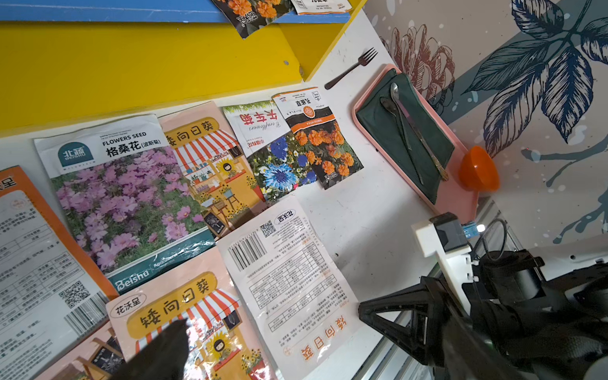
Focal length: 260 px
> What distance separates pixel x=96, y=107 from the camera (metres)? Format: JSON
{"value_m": 0.307}
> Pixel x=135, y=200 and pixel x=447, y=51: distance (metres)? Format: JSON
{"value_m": 0.753}
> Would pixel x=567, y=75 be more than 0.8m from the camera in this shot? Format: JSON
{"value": false}
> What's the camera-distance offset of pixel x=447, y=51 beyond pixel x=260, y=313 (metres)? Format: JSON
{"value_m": 0.340}
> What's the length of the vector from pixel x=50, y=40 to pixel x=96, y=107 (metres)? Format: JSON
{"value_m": 0.085}
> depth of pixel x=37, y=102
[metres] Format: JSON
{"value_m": 0.282}
